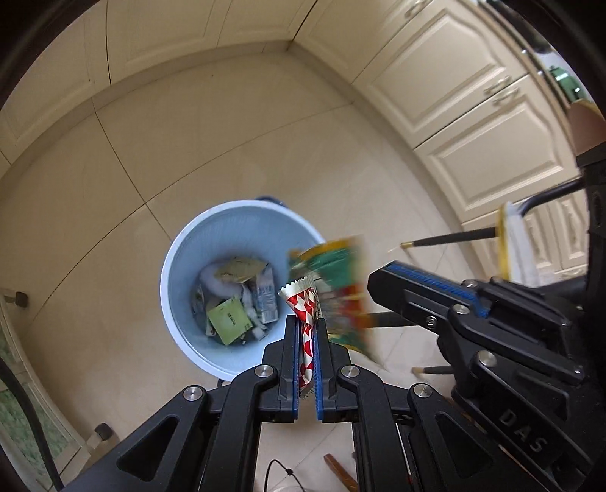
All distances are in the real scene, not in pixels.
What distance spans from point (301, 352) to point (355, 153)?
0.901 metres

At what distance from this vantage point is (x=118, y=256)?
45.1cm

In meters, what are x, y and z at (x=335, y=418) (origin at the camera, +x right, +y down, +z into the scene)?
(0.011, 0.052, 0.067)

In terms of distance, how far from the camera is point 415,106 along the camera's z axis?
0.813m

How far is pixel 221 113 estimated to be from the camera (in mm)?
640

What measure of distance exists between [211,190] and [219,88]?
0.464 metres

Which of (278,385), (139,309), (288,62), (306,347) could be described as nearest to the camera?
(278,385)

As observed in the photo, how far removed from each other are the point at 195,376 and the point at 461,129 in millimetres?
1308

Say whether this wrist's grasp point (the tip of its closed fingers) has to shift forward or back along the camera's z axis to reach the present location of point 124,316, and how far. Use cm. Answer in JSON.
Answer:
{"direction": "forward", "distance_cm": 30.2}

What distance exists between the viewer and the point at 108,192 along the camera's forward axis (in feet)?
1.499

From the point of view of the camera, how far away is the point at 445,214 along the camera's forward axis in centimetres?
101.5

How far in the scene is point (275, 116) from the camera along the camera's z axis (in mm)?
724

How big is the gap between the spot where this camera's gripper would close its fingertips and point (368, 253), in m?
0.663

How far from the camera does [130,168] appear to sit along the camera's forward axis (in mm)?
493

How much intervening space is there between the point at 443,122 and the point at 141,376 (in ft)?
4.612

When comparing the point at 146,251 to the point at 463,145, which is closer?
the point at 146,251

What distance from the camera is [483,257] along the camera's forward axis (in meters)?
1.001

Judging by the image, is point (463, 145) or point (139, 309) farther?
point (463, 145)

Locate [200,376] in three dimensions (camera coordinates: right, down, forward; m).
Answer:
(-0.246, 0.270, 0.483)

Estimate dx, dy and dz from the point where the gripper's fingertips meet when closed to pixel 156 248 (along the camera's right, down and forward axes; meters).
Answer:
(-0.359, -0.074, 0.369)

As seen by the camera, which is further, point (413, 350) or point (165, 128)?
point (413, 350)

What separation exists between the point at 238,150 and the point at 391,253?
617 mm

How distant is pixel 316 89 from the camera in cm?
84.9

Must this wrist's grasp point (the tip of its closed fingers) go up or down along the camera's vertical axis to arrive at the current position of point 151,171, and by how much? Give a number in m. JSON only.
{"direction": "up", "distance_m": 0.294}

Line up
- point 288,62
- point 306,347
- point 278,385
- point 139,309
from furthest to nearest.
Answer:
point 288,62
point 139,309
point 306,347
point 278,385

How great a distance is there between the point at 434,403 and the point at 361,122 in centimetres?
111.7

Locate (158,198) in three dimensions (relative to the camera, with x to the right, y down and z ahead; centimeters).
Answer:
(-38.0, -17.3, 52.0)
